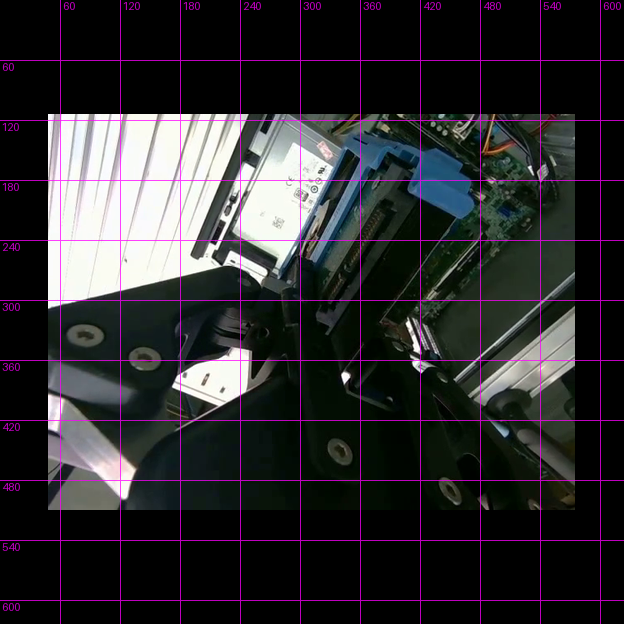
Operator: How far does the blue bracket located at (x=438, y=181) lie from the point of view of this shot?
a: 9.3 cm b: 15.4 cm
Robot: a
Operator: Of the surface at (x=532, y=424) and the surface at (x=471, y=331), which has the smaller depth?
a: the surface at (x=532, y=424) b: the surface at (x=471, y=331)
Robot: b
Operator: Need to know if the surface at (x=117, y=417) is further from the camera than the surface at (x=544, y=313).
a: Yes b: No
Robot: b
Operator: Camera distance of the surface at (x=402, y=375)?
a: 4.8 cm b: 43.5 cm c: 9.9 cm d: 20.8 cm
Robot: c
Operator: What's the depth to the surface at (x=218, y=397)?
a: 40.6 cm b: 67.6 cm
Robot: b
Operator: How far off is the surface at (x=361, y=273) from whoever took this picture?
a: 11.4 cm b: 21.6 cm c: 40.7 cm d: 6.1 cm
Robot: a
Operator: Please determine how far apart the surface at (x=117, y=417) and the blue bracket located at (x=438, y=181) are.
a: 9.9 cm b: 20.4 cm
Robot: a
